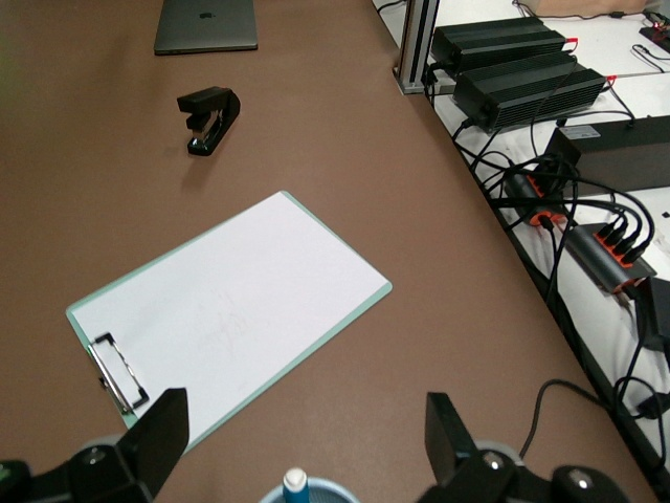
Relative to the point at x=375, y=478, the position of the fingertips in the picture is higher.
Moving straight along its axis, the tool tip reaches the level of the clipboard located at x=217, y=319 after 11.2 inches.
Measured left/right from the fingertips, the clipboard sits 4.8 inches left.
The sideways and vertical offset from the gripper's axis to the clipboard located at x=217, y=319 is 4.8 inches left and 1.8 inches down.
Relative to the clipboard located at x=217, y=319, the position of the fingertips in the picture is lower.
